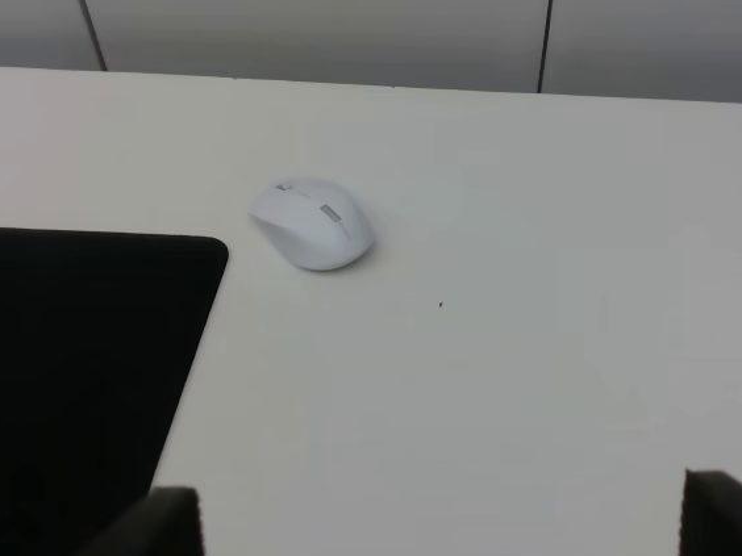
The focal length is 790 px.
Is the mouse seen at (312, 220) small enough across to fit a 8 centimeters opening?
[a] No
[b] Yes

b

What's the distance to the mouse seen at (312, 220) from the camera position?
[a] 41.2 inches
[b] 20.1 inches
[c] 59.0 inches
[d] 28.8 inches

b

